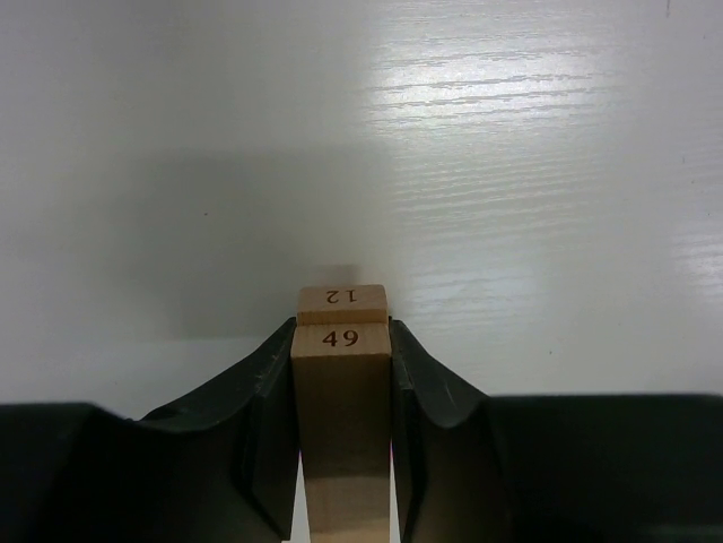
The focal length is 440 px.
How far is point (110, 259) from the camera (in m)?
0.135
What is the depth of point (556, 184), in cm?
13.7
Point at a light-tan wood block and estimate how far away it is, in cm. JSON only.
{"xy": [357, 304], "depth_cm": 12.2}
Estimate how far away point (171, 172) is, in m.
0.126
